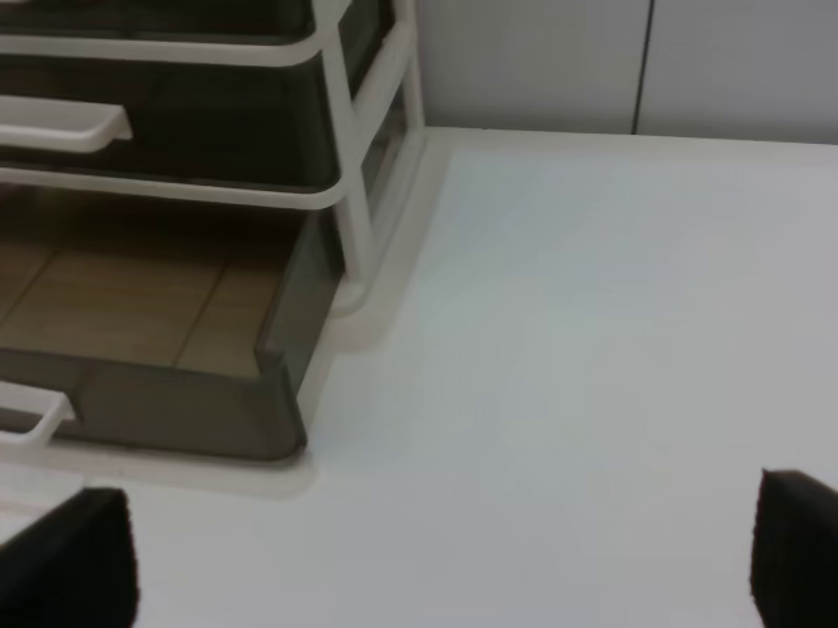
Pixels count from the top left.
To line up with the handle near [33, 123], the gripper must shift left.
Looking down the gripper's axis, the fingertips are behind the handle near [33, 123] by 35.9 centimetres.
